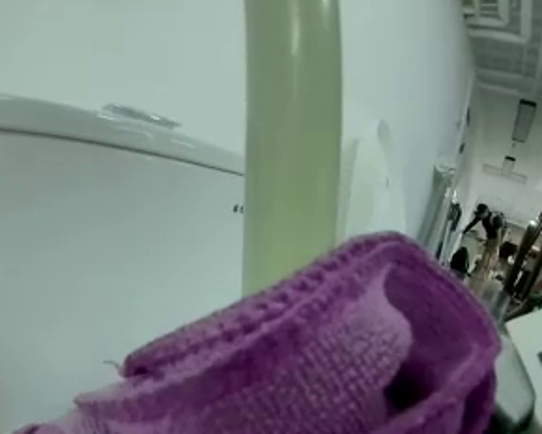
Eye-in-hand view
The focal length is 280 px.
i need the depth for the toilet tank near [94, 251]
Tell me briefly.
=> That's 23.4 cm.
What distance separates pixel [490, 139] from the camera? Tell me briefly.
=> Around 369.1 cm.
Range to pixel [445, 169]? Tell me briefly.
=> Estimated at 206.6 cm.
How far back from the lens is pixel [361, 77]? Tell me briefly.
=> It's about 94.8 cm away.
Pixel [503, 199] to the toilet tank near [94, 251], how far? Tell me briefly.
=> ~543.6 cm
